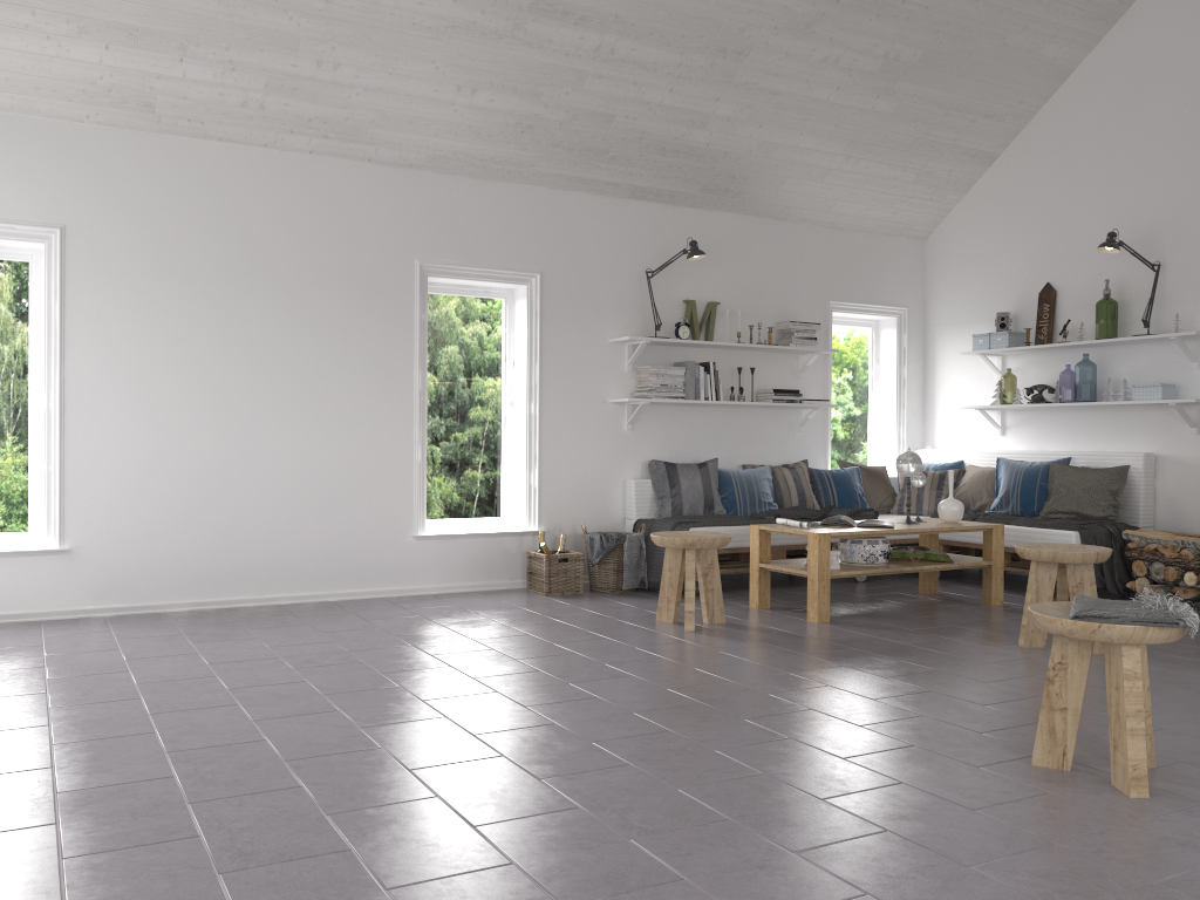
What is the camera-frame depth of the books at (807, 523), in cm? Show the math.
Opposite edges: (775, 521), (837, 526)
Real size across the view ≈ 36.2 cm
Size in the image = √((837 - 775)² + (526 - 521)²) = 62 px
Focal length ≈ 1040 px
Distance from the camera = focal length · real size / size in the image = 1040 · 36.2 / 62 = 607.2 cm
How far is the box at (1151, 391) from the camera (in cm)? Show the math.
Opposite edges: (1131, 392), (1176, 391)
Real size across the view ≈ 29.2 cm
Size in the image = √((1176 - 1131)² + (392 - 391)²) = 45 px
Distance from the camera = focal length · real size / size in the image = 1040 · 29.2 / 45 = 674.8 cm
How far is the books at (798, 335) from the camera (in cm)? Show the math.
Opposite edges: (784, 334), (817, 334)
Real size across the view ≈ 24.6 cm
Size in the image = 817 - 784 = 33 px
Distance from the camera = focal length · real size / size in the image = 1040 · 24.6 / 33 = 775.3 cm
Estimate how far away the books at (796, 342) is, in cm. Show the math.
Opposite edges: (775, 341), (817, 341)
Real size across the view ≈ 31.6 cm
Size in the image = 817 - 775 = 42 px
Distance from the camera = focal length · real size / size in the image = 1040 · 31.6 / 42 = 782.5 cm
